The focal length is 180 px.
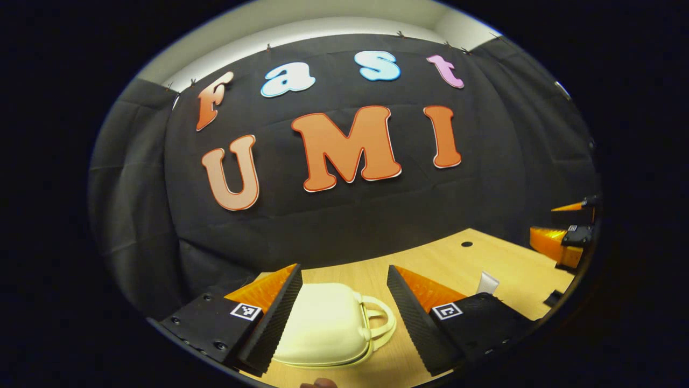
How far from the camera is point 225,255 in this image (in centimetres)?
57.5

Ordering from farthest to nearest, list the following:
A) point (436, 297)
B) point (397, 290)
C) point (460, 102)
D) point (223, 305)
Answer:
point (460, 102)
point (397, 290)
point (436, 297)
point (223, 305)

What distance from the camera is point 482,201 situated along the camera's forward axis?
1.963 feet

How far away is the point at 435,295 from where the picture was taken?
83mm

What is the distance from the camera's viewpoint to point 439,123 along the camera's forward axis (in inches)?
21.22

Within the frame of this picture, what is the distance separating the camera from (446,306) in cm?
6.1

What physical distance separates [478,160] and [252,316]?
0.830 m

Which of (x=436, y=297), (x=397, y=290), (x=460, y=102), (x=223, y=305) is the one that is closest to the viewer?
(x=223, y=305)

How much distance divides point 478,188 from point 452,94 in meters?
0.478

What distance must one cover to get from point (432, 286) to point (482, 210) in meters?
0.780

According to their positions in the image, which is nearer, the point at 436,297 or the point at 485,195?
the point at 436,297

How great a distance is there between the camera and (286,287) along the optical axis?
9.9 centimetres

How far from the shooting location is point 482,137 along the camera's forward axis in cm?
51.9

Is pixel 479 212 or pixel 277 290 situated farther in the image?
pixel 479 212

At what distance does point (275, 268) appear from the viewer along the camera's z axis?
0.591 m

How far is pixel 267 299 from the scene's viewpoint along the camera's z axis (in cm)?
8.0

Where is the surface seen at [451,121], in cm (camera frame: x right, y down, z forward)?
(43.5, -34.7, 52.8)

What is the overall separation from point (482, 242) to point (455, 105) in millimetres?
630

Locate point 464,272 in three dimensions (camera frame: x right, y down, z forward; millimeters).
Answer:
(343, 242, 356)

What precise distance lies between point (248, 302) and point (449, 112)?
0.800 meters

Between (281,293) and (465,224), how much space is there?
78.9 cm

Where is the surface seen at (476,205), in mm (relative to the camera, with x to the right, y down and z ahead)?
(595, 36, 606)

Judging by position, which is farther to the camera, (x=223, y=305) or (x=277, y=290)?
(x=277, y=290)
